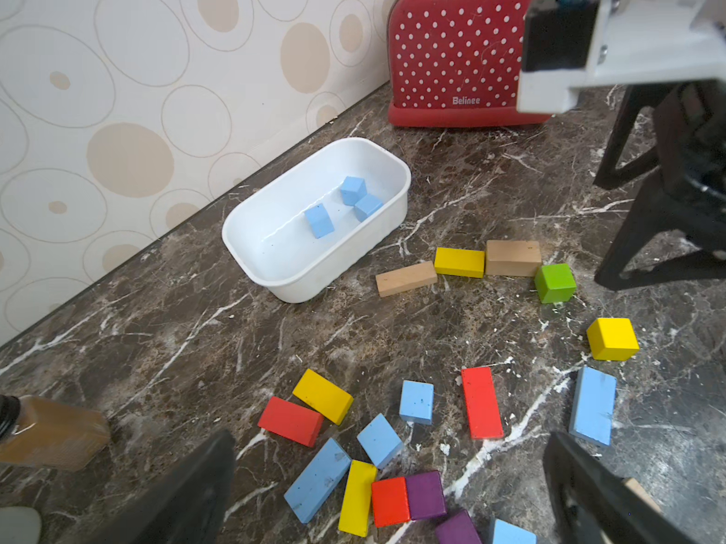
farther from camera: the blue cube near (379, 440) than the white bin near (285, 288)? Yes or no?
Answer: No.
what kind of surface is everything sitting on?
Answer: a dark brown marble-patterned surface
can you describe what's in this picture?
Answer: colorful blocks are scattered on a dark marbled surface around a white tub holding three blue cubes, with a red dotted item at the back and black gripper parts at the edges.
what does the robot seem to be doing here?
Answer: sorting blue cubes into a container
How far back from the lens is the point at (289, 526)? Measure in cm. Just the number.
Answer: 28.7
